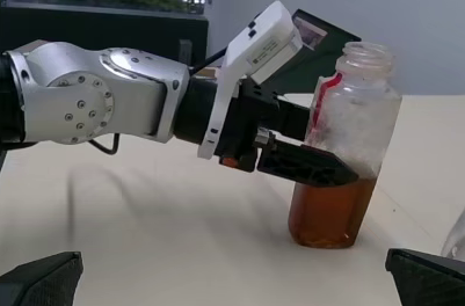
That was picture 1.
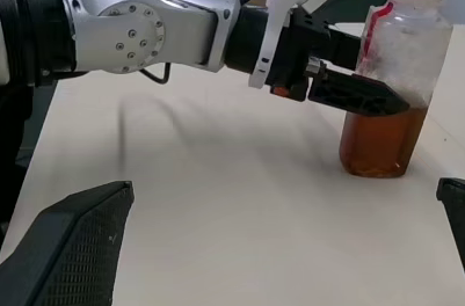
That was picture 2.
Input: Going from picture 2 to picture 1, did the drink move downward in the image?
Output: yes
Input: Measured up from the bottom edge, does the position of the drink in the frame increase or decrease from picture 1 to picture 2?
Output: increase
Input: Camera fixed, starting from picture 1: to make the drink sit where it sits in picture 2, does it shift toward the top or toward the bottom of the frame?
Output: toward the top
